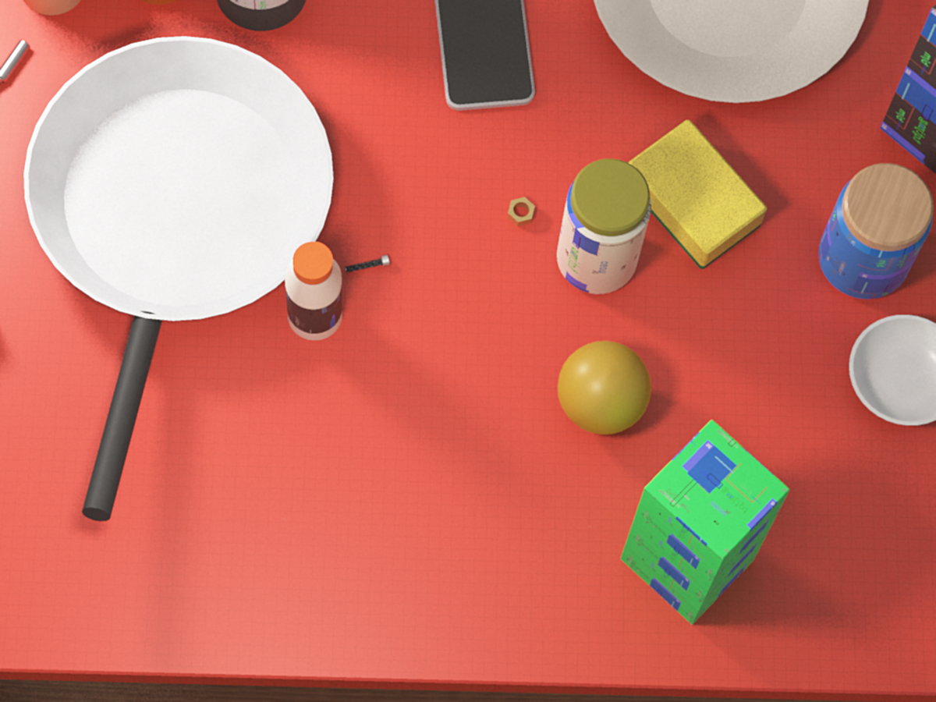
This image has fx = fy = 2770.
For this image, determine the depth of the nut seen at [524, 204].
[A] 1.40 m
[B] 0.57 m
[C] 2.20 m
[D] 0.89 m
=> [C] 2.20 m
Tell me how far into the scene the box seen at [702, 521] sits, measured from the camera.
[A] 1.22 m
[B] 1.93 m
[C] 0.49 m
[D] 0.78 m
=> [B] 1.93 m
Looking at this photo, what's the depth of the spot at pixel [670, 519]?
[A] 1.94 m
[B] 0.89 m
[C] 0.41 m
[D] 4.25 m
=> [A] 1.94 m
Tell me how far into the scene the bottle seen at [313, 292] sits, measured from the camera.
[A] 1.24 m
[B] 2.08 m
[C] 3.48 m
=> [B] 2.08 m
